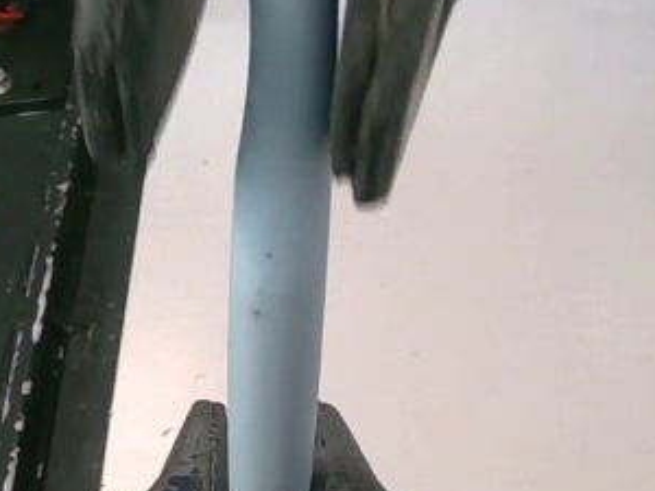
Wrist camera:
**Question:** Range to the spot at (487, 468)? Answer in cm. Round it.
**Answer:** 37

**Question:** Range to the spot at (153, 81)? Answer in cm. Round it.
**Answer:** 7

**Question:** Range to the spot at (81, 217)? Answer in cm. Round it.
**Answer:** 48

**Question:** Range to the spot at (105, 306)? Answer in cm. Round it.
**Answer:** 45

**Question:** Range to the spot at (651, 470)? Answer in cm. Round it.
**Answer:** 36

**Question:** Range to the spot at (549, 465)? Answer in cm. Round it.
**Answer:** 37

